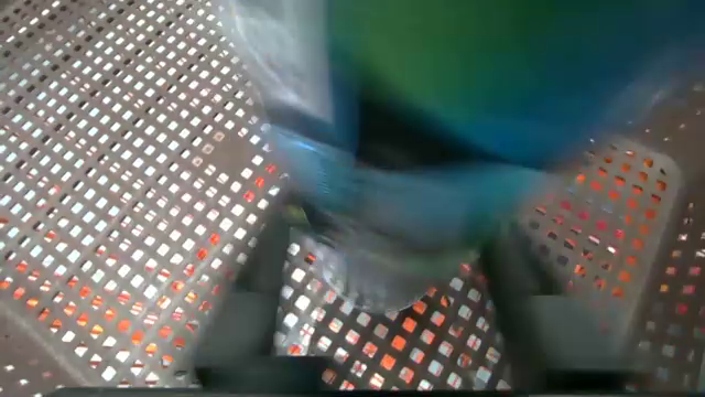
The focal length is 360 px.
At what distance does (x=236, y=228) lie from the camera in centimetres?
20.7

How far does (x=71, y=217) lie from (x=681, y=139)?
0.352 meters

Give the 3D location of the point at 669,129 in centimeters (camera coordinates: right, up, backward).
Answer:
(18.1, 4.1, -20.7)

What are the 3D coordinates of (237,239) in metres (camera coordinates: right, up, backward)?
(-0.065, -0.022, -0.206)

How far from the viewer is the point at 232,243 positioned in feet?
0.673

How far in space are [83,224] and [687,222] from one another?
33.6 centimetres

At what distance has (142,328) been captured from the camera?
0.193m

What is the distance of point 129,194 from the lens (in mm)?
217

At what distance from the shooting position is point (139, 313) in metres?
0.196

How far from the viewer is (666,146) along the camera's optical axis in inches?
8.17

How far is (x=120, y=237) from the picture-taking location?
0.210 meters

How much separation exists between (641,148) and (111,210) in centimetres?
31.2

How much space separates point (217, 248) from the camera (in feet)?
0.671

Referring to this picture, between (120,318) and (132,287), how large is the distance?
0.017 meters

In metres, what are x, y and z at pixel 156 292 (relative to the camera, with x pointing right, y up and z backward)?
(-0.107, -0.050, -0.199)

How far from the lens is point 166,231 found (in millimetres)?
209
